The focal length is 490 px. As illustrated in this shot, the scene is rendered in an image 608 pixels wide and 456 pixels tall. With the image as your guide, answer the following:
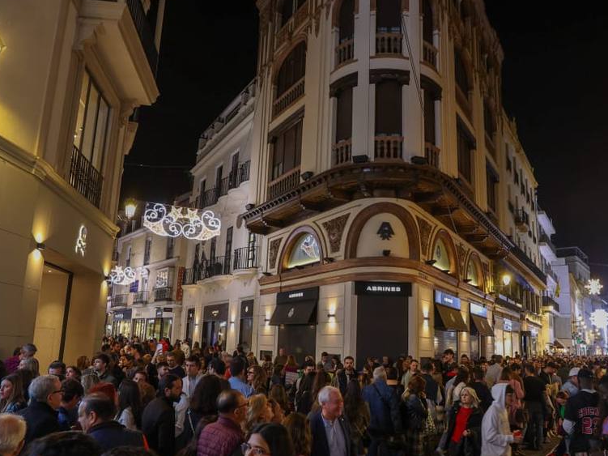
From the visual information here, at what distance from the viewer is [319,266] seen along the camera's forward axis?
18.2 meters

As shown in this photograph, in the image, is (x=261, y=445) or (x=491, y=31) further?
(x=491, y=31)

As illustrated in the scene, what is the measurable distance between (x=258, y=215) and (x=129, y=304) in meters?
20.1

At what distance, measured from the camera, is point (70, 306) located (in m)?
13.0

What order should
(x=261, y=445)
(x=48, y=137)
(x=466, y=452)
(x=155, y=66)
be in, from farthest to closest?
(x=155, y=66)
(x=48, y=137)
(x=466, y=452)
(x=261, y=445)

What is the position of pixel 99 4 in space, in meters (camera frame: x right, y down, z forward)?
(-4.37, -4.75, 10.69)

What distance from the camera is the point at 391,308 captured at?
656 inches

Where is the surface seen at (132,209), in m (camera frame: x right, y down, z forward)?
(-5.41, -0.57, 15.51)

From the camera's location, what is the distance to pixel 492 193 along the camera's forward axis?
92.2ft

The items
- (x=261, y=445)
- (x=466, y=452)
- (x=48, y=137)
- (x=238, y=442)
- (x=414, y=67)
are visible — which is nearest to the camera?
(x=261, y=445)

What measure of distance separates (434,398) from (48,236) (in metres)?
8.44

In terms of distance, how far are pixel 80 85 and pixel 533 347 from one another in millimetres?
38464

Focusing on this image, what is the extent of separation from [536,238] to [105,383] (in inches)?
1738

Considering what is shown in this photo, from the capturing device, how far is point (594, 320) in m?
66.5

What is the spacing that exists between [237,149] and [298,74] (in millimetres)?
6645

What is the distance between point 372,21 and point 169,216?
11.0 meters

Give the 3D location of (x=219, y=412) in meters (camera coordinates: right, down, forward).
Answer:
(-0.67, 1.48, 3.86)

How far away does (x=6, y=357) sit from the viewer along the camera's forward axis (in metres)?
8.58

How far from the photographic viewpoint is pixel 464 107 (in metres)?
23.5

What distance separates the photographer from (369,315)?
16.7 meters

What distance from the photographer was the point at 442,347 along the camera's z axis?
63.0 feet

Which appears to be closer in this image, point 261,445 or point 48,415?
point 261,445

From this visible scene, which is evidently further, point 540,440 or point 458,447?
point 540,440
